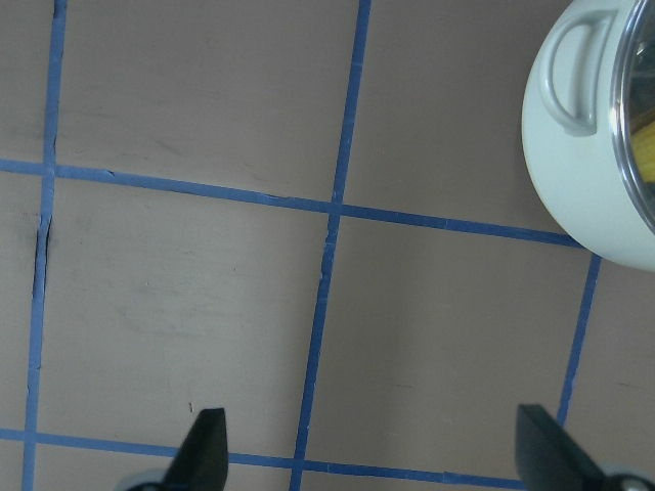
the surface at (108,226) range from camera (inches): 16
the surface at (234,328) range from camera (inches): 17
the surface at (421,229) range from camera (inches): 16
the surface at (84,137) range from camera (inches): 15
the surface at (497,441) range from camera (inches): 18
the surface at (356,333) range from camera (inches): 17
